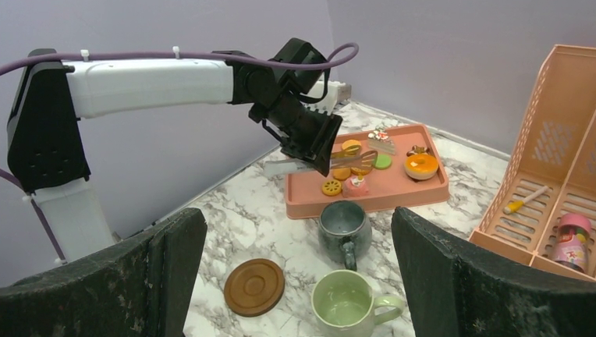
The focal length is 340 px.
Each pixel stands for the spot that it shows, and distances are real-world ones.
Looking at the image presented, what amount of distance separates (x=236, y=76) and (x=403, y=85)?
55.7cm

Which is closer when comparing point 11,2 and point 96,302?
point 96,302

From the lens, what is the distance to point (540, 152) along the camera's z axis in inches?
24.25

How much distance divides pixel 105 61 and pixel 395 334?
524 millimetres

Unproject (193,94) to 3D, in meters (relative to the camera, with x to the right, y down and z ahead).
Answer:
(-0.127, -0.090, 0.419)

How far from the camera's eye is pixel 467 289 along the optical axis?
76 mm

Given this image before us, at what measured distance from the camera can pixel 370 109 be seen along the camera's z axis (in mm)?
978

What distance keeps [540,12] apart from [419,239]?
639 mm

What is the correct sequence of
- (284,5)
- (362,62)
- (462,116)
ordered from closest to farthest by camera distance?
(462,116) < (284,5) < (362,62)

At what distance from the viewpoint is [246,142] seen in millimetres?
918

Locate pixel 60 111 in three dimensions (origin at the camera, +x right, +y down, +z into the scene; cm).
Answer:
(-23.6, -5.7, 34.1)

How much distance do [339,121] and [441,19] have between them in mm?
334

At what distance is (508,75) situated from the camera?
64.6 centimetres

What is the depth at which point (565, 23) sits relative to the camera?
0.532 metres

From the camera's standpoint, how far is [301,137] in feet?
1.794

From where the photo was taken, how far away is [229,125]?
0.861 meters

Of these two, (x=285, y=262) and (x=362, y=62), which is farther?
(x=362, y=62)

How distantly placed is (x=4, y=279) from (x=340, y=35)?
3.113 feet

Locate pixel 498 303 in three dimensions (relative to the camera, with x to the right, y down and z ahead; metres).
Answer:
(0.038, 0.026, 0.063)

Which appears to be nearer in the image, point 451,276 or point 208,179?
point 451,276

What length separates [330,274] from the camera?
497mm

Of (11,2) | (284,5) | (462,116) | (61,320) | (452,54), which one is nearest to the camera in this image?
(61,320)

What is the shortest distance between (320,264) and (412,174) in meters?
0.265
